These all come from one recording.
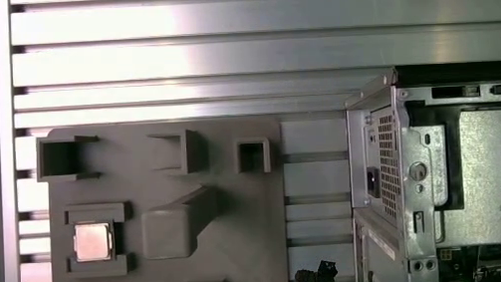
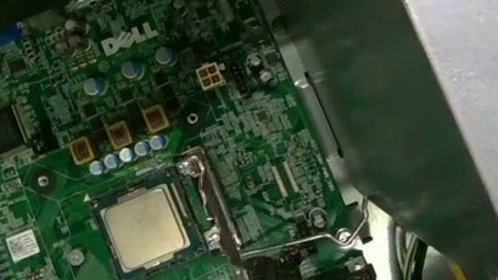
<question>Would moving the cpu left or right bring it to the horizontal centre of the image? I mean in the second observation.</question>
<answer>Right</answer>
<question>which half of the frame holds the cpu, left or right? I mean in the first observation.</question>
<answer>Left</answer>
